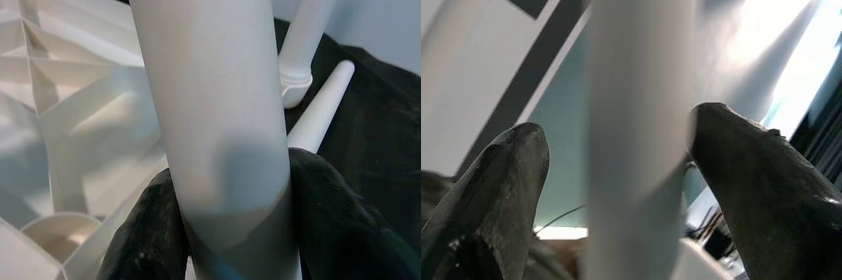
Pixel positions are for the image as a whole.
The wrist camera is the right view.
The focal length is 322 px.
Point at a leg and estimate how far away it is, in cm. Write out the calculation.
Pixel: (642, 95)
Endpoints: (590, 91), (693, 96)
Apparent size = sqrt((693 - 590)^2 + (96 - 91)^2) = 103 px
Actual size: about 2.9 cm
Depth = focal length * actual size / apparent size = 322 * 2.9 / 103 = 9.1 cm
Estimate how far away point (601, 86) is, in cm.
8.8
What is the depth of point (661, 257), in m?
0.090
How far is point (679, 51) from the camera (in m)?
0.084
